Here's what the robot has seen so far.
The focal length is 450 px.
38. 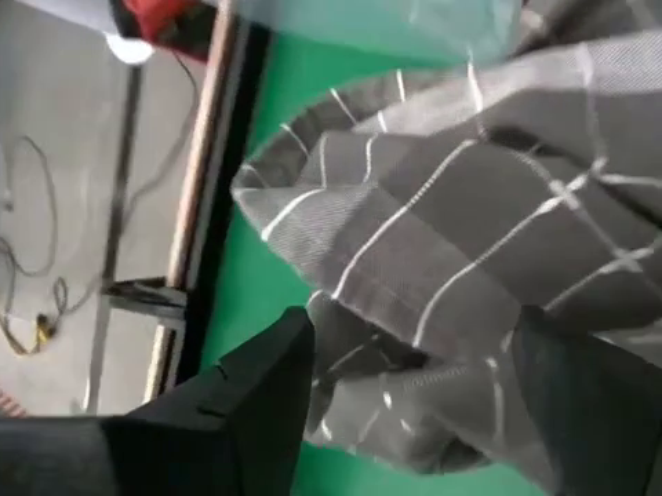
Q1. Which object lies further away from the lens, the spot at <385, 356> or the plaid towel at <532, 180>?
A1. The spot at <385, 356>

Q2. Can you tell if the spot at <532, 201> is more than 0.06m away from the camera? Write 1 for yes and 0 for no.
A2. 1

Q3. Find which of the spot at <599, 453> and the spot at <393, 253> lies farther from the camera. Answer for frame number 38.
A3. The spot at <393, 253>

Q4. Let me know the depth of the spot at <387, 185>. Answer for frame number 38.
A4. 0.137m

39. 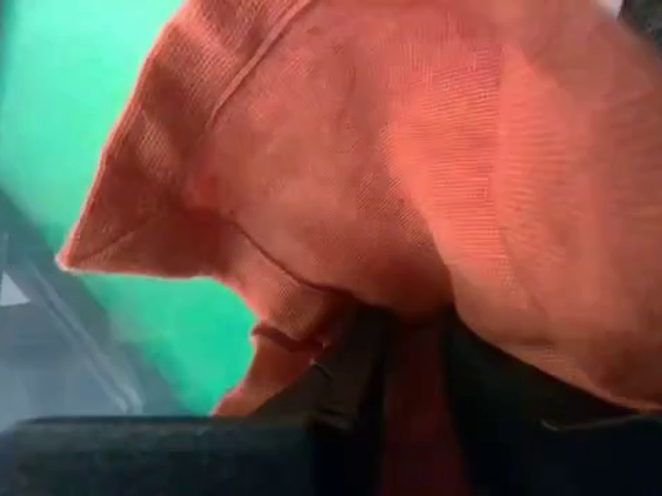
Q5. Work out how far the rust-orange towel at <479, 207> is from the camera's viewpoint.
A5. 0.079m

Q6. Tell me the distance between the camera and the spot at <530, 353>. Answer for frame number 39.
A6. 0.078m

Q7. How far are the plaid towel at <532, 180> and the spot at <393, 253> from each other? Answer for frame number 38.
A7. 0.047m

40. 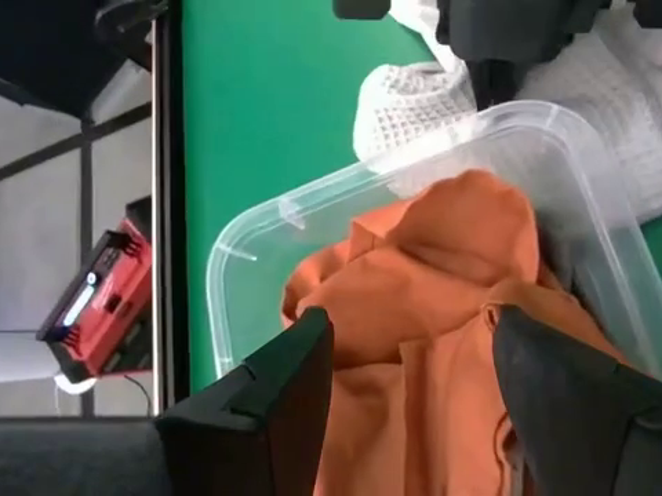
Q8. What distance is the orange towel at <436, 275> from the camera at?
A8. 0.210m

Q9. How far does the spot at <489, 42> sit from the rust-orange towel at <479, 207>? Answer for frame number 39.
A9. 0.029m

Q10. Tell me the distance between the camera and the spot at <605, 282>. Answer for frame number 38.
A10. 0.125m

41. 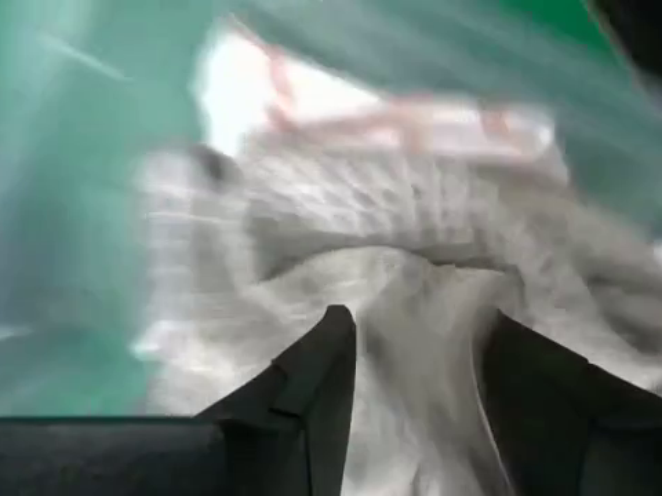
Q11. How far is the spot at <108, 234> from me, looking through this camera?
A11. 0.273m

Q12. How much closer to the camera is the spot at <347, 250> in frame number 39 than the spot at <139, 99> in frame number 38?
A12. 1.523m

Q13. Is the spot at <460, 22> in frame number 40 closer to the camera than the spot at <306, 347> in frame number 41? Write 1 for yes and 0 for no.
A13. 0

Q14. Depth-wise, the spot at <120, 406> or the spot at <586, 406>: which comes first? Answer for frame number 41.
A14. The spot at <586, 406>

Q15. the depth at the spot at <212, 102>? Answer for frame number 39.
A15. 0.095m

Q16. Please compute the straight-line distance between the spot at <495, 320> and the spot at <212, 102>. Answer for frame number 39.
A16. 0.072m

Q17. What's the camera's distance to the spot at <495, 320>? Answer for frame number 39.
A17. 0.082m

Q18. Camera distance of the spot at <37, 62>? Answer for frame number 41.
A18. 0.269m

